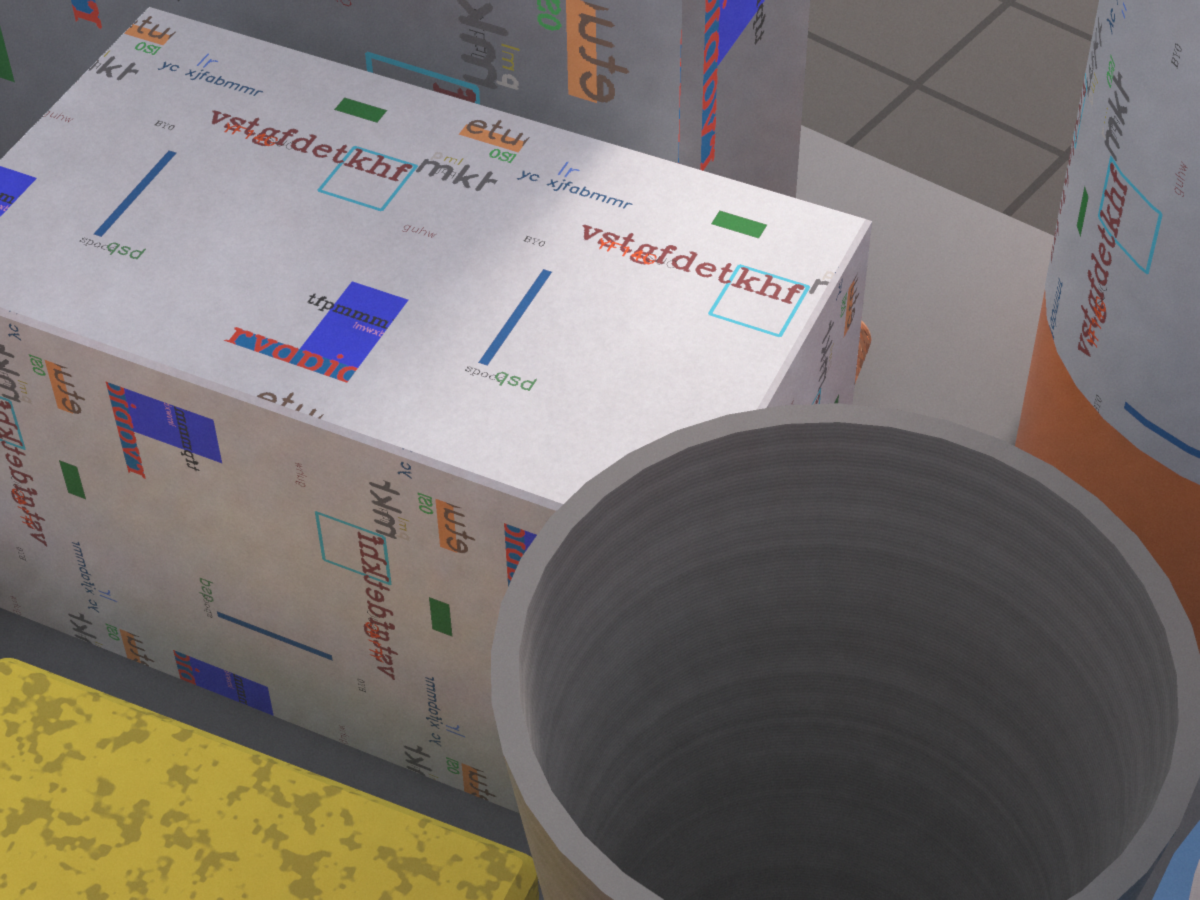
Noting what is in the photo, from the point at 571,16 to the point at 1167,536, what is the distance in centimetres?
12.3

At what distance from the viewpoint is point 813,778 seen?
30.6cm

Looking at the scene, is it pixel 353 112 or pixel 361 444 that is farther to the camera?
pixel 353 112

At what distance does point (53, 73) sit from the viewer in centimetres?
41.5

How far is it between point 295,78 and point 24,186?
0.147 ft

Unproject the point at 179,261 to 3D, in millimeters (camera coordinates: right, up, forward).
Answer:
(-59, 27, 317)

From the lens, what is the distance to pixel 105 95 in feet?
1.122

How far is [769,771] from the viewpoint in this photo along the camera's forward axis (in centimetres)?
30.4

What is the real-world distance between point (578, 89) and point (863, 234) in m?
0.061

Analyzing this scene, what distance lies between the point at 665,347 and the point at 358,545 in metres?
0.051

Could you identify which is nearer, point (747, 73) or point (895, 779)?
point (895, 779)

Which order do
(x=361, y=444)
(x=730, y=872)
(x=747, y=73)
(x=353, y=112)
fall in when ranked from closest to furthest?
(x=361, y=444) → (x=730, y=872) → (x=353, y=112) → (x=747, y=73)

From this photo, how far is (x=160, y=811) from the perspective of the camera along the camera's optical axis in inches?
12.40

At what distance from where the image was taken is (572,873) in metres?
0.227

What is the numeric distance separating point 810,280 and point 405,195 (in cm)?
6.0

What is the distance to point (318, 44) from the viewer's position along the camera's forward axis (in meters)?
0.377

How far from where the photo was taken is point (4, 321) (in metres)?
0.312

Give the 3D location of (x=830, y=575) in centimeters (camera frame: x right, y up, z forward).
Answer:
(2.9, -1.6, 28.0)

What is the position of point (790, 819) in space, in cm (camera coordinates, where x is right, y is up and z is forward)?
(2.6, -5.1, 31.1)

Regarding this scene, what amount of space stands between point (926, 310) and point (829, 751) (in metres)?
0.138

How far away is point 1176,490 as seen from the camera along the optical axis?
13.42 inches

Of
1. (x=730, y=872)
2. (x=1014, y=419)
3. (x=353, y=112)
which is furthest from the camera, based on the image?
(x=1014, y=419)
